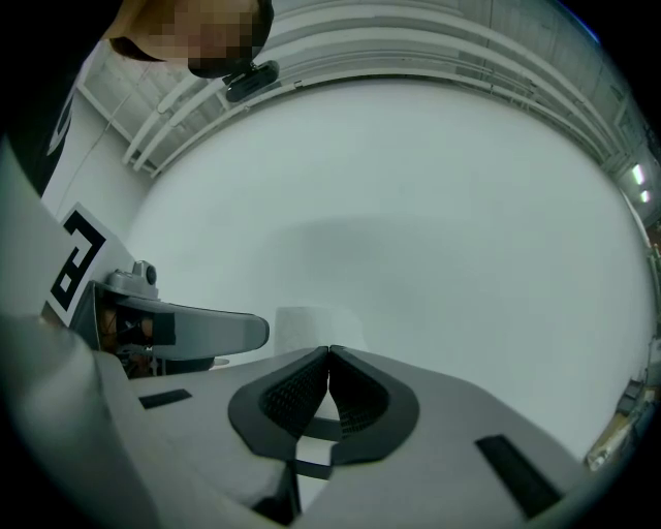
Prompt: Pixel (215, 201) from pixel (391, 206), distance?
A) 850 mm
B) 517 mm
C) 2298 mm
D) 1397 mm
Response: B

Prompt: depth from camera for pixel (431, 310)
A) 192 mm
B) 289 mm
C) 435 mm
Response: A

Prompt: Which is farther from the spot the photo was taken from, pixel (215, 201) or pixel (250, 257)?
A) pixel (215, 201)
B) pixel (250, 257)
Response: A

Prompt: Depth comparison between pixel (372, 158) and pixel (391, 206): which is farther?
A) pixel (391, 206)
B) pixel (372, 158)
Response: B

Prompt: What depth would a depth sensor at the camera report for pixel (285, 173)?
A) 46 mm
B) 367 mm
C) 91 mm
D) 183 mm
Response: B

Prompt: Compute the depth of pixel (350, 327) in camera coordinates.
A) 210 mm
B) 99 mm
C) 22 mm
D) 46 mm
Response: A

